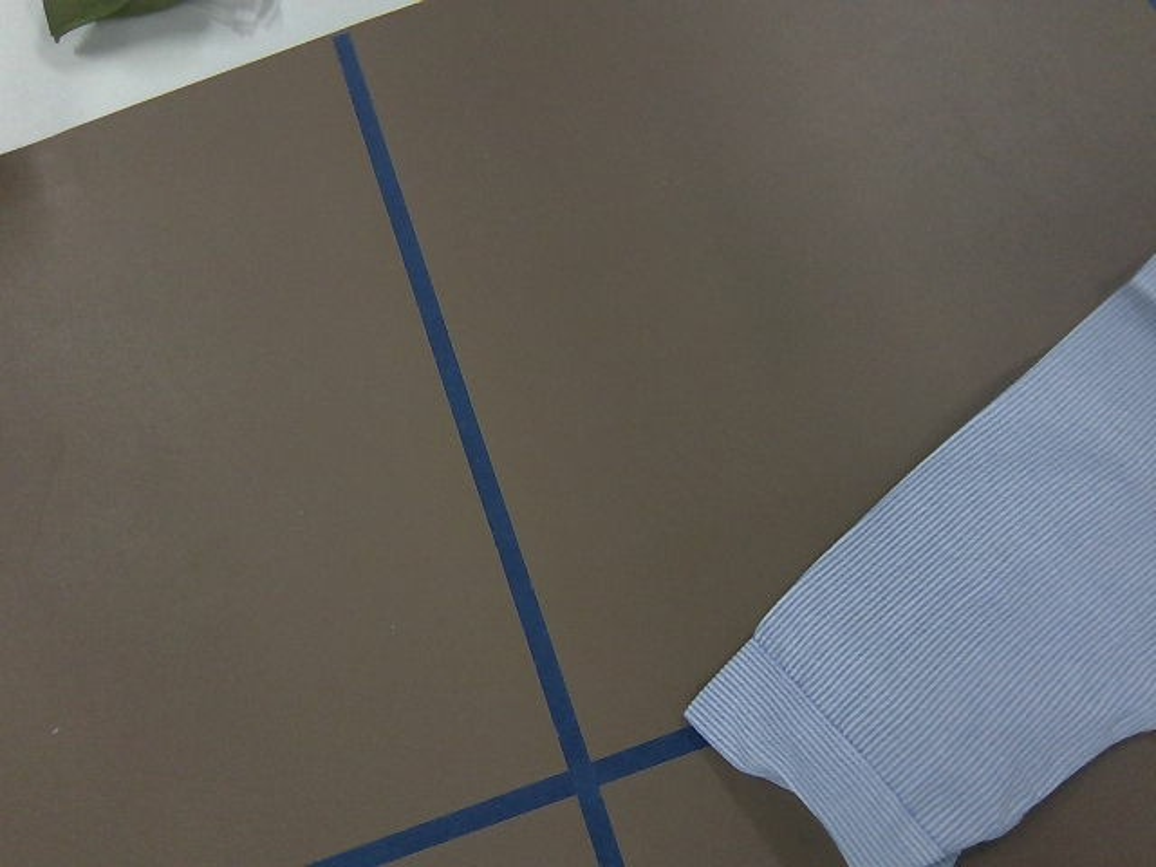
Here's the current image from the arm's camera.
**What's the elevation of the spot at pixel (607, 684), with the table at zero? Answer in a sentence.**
It's 0 millimeters up.

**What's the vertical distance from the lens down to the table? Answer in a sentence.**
It's 398 millimeters up.

